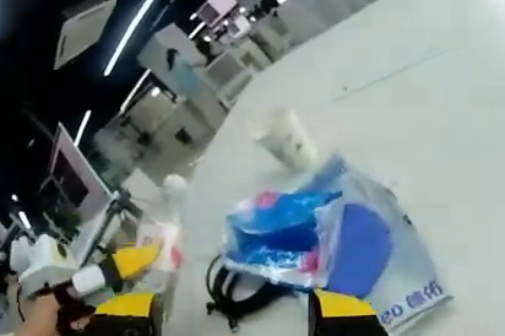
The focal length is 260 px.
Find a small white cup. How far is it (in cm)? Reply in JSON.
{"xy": [286, 135], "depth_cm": 34.3}
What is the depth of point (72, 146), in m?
0.57
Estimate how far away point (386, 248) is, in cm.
18.5
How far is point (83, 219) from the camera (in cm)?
79.5
